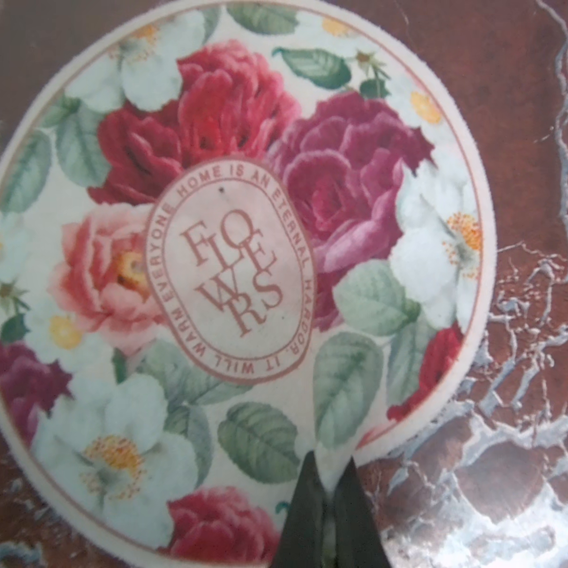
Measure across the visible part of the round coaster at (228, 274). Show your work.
True size ~ 17.6 cm
Edge pixels: (11, 448), (438, 80)
Size in pixels = sqrt((438 - 11)**2 + (448 - 80)**2) = 564 px
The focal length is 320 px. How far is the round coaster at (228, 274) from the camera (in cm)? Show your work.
Depth = focal length * true size / size in pixels = 320 * 17.6 / 564 = 10.0 cm
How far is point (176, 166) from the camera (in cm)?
10.5
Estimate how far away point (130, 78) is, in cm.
10.7
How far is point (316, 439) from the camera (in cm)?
9.7
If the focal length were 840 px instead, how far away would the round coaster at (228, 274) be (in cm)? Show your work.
Depth = focal length * true size / size in pixels = 840 * 17.6 / 564 = 26.2 cm
